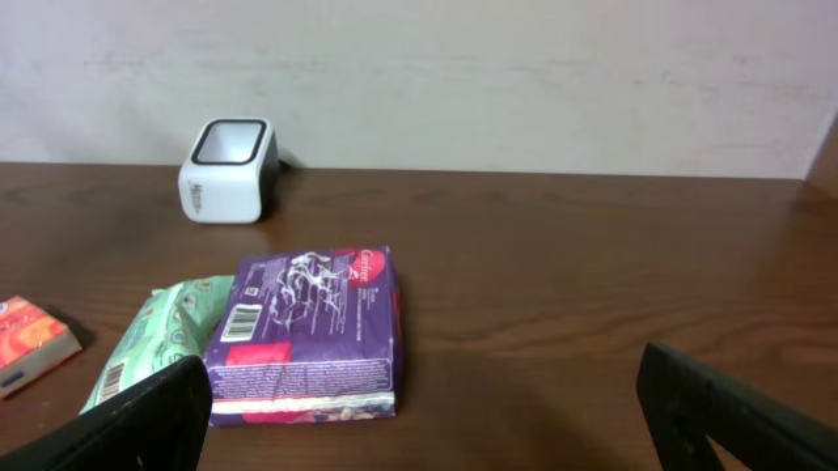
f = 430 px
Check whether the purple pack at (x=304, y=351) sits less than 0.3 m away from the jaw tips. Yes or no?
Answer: yes
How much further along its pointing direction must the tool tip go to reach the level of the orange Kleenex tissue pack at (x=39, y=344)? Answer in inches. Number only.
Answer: 6.1
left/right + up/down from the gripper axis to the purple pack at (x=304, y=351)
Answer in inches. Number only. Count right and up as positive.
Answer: -2.6, -3.7
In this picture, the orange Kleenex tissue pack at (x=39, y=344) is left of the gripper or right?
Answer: left
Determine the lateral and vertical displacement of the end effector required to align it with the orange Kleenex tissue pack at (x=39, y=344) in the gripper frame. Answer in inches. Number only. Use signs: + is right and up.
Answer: -10.0, -4.5
